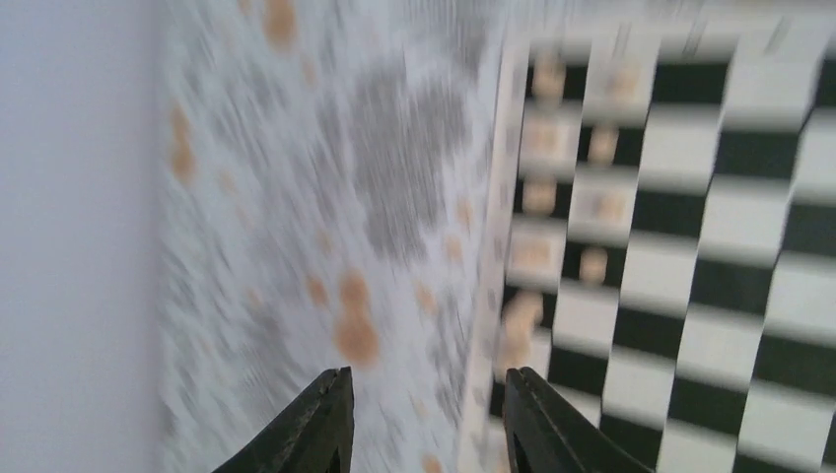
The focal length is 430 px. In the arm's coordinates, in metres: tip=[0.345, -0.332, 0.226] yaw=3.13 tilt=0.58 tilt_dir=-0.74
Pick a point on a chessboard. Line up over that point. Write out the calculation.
Chessboard: at (657, 293)
Where the gripper would land: (568, 268)
Error right in the image ~ 0.052 m
Error up in the image ~ -0.013 m
Image right, in the arm's axes = (cos(yaw), sin(yaw)) = (cos(3.13), sin(3.13)) = (-1.000, 0.012)
Image up, in the arm's axes = (-sin(yaw), cos(yaw)) = (-0.012, -1.000)
Move = error right * image right + error up * image up = 0.052 * (-1.000, 0.012) + (-0.013) * (-0.012, -1.000) = (-0.052, 0.014) m
Goal = tip + move = (0.345, -0.332) + (-0.052, 0.014) = (0.293, -0.318) m
Distance to move = sqrt((-0.052)**2 + 0.014**2) = 0.054 m
Lined up to begin with (within 0.02 m)? 0.054 >= 0.02, so no
